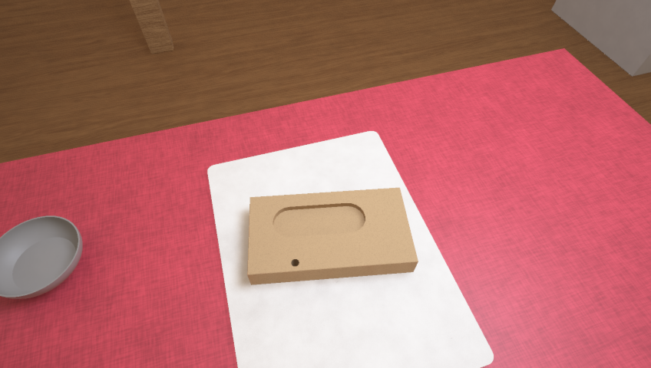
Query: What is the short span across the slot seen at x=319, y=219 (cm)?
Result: 4.3 centimeters
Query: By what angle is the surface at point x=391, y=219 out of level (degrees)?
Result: 0 deg
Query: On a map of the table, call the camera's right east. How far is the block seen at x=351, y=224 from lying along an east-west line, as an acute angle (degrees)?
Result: 5 deg
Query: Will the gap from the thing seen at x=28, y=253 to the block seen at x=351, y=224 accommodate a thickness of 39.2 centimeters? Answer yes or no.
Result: no
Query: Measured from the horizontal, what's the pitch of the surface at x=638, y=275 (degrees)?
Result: 0 deg
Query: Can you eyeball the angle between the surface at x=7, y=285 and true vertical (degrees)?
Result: 46 deg
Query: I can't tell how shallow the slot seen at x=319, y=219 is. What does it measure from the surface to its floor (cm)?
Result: 0.8 centimeters
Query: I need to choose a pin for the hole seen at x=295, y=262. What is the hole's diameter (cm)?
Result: 0.9 centimeters
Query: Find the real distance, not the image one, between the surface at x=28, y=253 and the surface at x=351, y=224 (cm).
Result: 40.2 centimeters
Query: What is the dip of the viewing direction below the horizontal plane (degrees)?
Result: 54 deg
